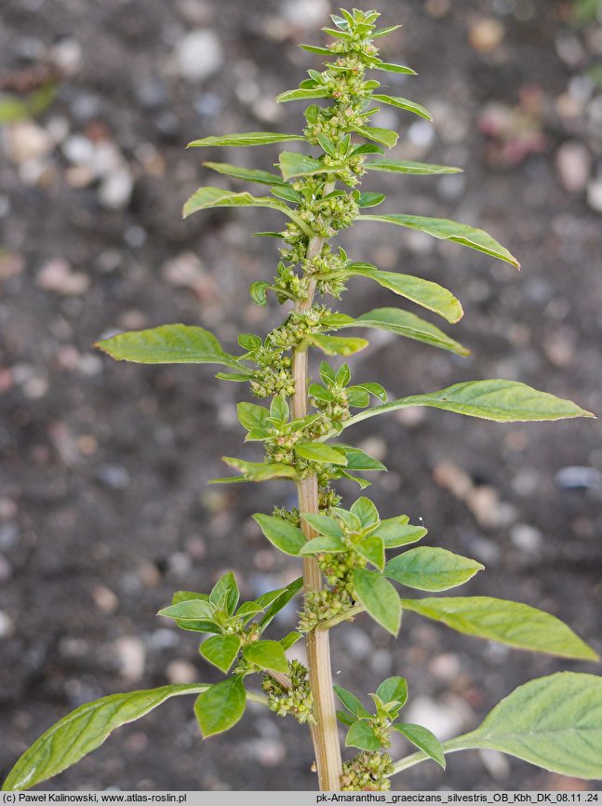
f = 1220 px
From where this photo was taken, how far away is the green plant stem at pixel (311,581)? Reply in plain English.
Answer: It's 292 millimeters away.
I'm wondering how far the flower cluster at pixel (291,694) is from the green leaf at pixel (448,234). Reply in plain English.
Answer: Roughly 116 millimeters.
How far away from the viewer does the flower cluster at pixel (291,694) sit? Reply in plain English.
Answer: Somewhere near 293 millimeters.
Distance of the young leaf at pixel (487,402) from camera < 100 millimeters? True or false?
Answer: false
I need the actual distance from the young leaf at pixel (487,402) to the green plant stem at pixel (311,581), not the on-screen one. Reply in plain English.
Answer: Straight line: 63 millimeters.
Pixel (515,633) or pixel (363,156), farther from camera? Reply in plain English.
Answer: I'd go with pixel (363,156).
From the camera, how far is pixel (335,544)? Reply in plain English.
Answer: About 273 millimeters.
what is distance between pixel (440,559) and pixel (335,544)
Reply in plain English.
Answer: Best guess: 28 millimeters.
